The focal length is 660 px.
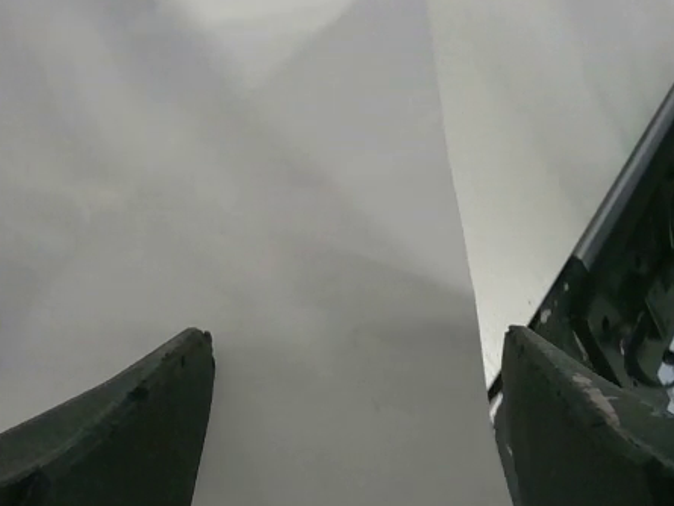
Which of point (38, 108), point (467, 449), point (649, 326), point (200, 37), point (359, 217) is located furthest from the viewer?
point (649, 326)

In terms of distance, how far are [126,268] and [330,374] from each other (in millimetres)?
75

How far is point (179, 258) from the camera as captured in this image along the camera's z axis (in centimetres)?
17.9

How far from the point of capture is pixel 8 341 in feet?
0.503

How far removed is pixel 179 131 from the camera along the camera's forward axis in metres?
0.179

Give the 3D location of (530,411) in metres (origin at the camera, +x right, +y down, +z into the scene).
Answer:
(0.036, 0.029, 0.119)

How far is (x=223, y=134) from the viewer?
0.187 m

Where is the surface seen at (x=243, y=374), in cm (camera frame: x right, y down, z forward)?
(-2.7, 3.5, 19.1)

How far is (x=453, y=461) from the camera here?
24.5 cm

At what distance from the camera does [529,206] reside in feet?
0.897

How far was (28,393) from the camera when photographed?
6.14 inches

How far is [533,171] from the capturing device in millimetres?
275

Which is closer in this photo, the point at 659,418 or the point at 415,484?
the point at 659,418

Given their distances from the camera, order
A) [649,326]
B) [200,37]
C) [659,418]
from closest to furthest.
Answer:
[659,418], [200,37], [649,326]

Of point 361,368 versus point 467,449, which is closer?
point 361,368

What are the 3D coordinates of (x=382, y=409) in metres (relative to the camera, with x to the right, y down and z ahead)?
(0.016, 0.054, 0.224)

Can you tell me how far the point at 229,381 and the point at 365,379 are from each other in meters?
0.052

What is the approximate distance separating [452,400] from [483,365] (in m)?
0.022

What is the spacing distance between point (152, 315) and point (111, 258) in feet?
0.061

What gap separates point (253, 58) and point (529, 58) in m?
0.135

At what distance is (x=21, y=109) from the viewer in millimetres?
156

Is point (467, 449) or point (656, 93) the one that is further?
point (656, 93)

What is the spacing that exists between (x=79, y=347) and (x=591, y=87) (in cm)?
25.1
